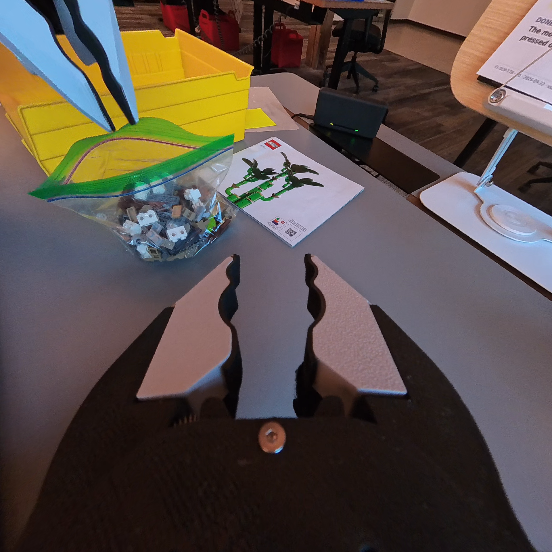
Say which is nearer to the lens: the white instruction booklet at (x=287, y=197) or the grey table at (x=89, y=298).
The grey table

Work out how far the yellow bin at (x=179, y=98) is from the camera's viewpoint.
296 millimeters

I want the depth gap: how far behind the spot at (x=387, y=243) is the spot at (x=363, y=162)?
112 millimeters

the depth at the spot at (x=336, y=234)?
301 millimeters

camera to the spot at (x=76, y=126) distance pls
248 millimeters

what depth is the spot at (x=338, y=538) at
38 millimeters

